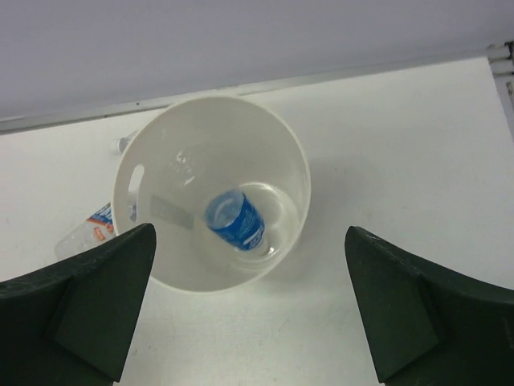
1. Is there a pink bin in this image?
no
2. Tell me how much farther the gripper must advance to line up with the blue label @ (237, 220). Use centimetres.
15.4
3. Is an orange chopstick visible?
no
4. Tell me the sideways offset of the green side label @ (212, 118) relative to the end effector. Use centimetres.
no green side label in view
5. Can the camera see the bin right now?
yes
